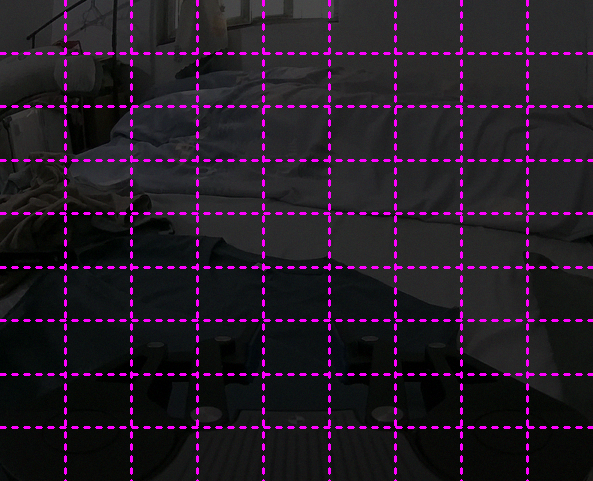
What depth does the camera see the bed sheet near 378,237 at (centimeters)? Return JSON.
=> {"result_cm": 46.7}
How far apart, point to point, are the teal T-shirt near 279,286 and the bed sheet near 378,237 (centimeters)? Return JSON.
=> {"result_cm": 19.9}
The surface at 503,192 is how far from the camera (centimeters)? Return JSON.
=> {"result_cm": 56.6}
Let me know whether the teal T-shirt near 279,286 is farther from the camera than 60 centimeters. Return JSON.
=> {"result": false}
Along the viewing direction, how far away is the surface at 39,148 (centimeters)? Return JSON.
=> {"result_cm": 91.9}
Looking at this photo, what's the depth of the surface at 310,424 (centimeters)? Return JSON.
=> {"result_cm": 5.2}
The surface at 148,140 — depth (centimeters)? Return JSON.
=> {"result_cm": 93.3}
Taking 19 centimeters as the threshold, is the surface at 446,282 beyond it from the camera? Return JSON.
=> {"result": true}
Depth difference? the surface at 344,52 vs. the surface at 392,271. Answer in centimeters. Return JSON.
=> {"result_cm": 69.4}
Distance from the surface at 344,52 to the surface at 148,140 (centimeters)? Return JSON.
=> {"result_cm": 82.7}
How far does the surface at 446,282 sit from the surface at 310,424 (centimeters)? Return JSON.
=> {"result_cm": 36.4}
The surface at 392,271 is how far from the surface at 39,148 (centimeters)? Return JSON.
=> {"result_cm": 138.8}
